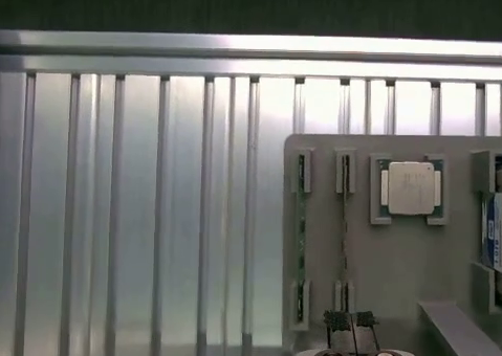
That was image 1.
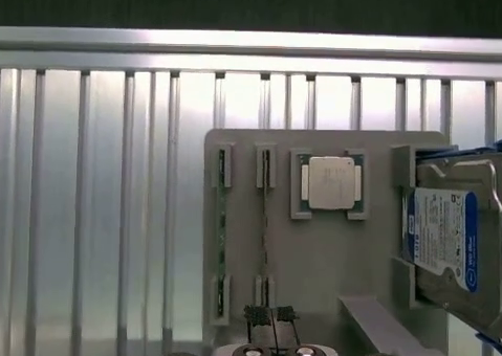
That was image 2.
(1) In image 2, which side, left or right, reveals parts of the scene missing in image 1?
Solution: right
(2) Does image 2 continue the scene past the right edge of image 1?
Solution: yes
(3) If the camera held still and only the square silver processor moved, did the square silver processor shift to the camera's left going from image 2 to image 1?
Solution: no
